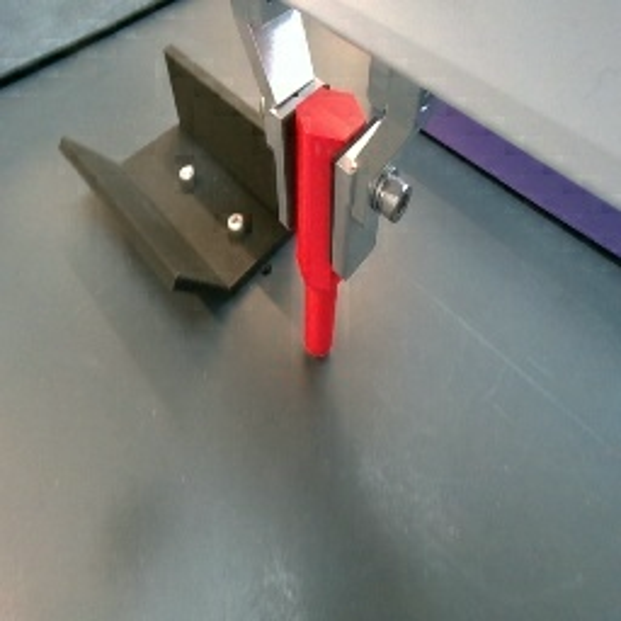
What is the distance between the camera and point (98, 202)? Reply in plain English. Point (98, 202) is at a depth of 254 mm.
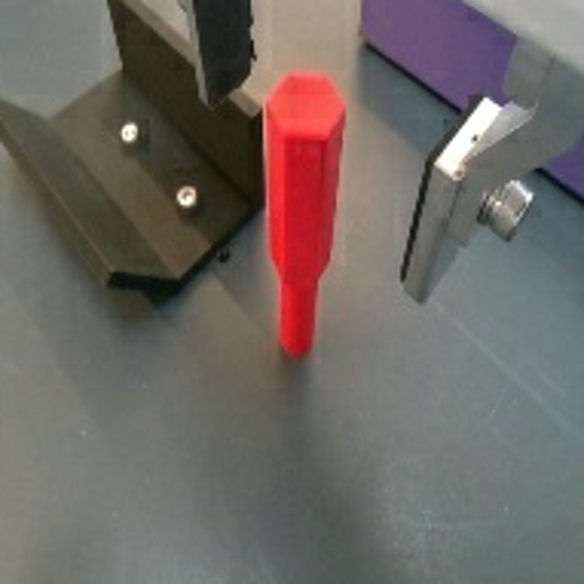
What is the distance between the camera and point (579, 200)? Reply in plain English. Point (579, 200) is at a depth of 252 mm.
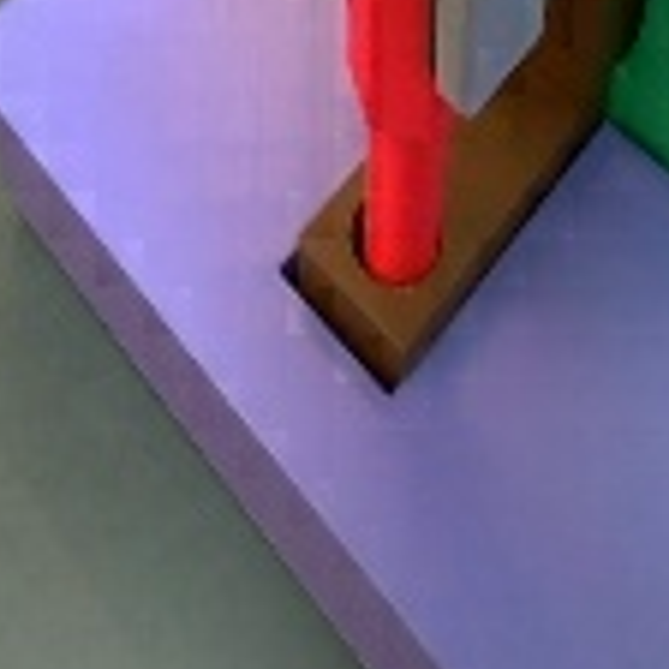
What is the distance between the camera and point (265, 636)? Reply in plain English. Point (265, 636) is at a depth of 228 mm.
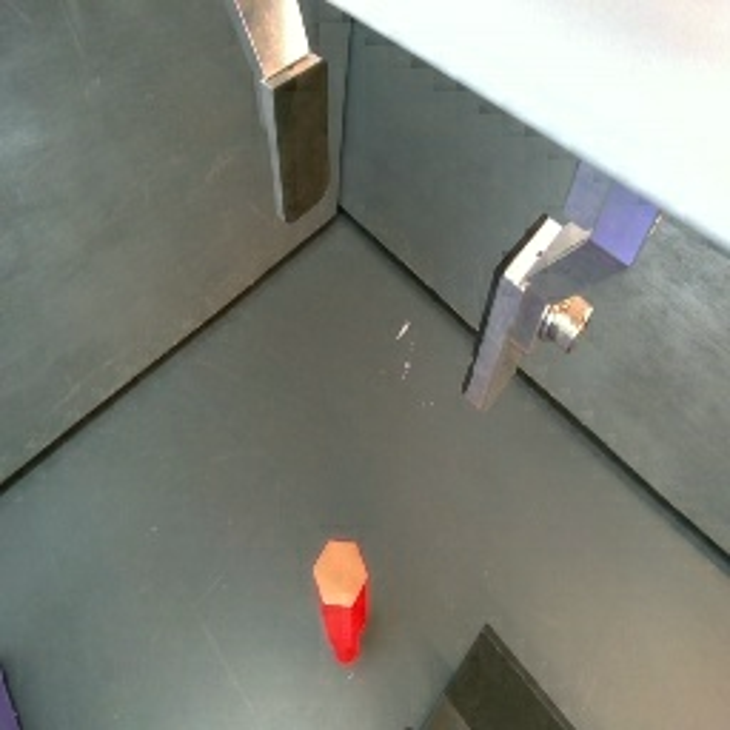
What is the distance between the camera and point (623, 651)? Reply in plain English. Point (623, 651) is at a depth of 263 mm.
